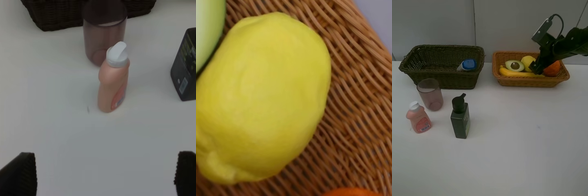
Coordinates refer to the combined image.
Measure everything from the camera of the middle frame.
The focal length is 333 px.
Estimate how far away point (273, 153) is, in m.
0.13
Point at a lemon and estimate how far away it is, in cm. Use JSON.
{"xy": [257, 97], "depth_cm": 13.3}
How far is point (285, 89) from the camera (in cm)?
13.8
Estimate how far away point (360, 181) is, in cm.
21.3
